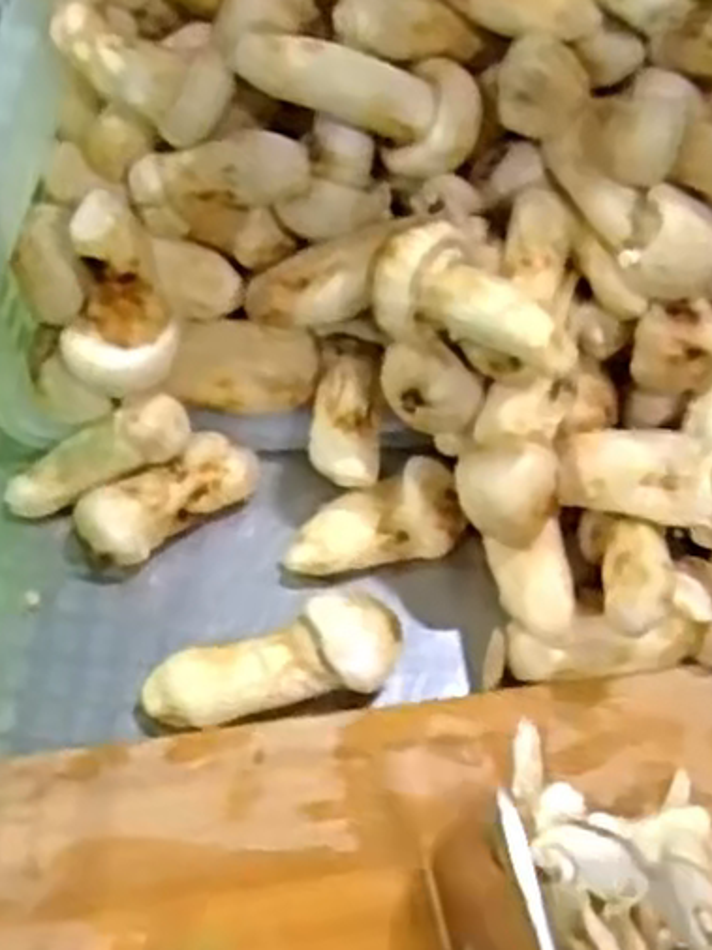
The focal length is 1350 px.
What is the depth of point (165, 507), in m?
0.538
